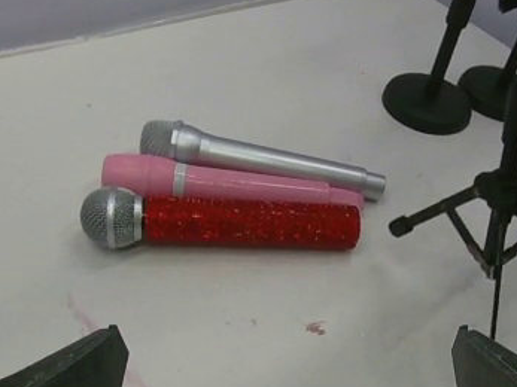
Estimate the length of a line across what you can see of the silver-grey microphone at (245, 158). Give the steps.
Real span: about 23.2 cm
Opposite edges: (142, 132), (381, 194)
Span in pixels = sqrt((381 - 142)^2 + (194 - 132)^2) = 247 px
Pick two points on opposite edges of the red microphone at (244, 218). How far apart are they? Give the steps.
Real span: about 23.0 cm
Opposite edges: (81, 218), (359, 218)
Span in pixels = 359 - 81 = 278 px
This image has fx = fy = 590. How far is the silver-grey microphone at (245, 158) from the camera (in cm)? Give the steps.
Depth = focal length * real span / span in pixels = 590 * 23.2 / 247 = 55.4 cm
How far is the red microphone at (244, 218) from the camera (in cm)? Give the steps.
Depth = focal length * real span / span in pixels = 590 * 23.0 / 278 = 48.8 cm
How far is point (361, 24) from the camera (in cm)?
82.8
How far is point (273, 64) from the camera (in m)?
0.718
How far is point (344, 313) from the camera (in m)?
0.488
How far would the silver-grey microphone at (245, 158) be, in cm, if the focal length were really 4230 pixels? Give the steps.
Depth = focal length * real span / span in pixels = 4230 * 23.2 / 247 = 397.3 cm
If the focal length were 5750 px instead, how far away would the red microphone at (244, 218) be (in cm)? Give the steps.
Depth = focal length * real span / span in pixels = 5750 * 23.0 / 278 = 475.7 cm
